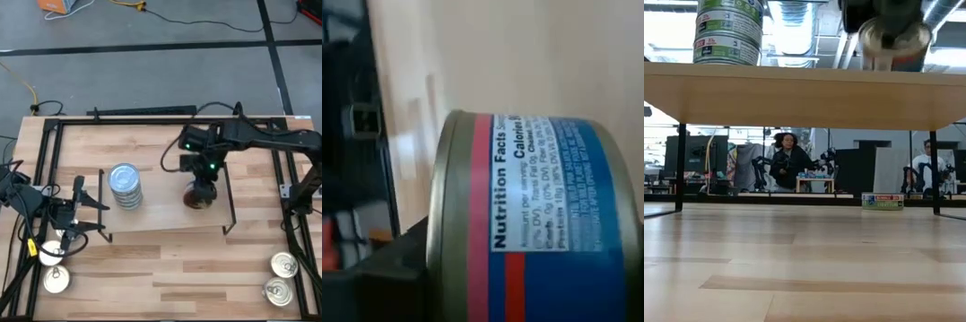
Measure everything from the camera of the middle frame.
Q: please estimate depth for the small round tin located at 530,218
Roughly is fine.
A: 0.06 meters
